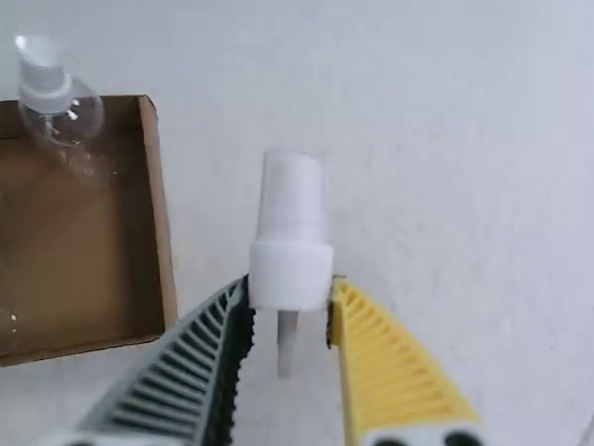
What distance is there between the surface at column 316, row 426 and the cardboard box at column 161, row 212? That's roughly 0.186 m.
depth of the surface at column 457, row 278 Approximately 0.354 m.
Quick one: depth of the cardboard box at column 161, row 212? 0.298 m, roughly.
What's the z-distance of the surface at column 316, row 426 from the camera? Depth: 0.319 m.
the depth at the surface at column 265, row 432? Approximately 0.313 m.
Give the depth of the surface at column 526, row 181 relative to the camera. I'd estimate 0.382 m.
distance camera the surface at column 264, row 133 Somewhere near 0.353 m.
